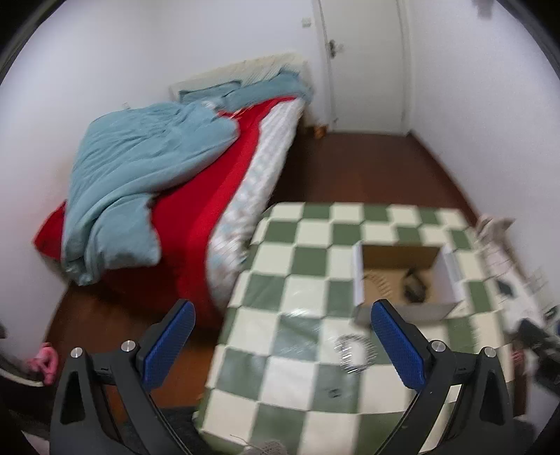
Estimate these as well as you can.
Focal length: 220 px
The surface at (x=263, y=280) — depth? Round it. Somewhere near 41 centimeters.
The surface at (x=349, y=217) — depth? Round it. Somewhere near 49 centimeters.
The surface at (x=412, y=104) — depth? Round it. Somewhere near 162 centimeters.
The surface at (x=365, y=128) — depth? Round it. Somewhere near 200 centimeters.
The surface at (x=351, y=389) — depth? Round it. Somewhere near 24 centimeters.
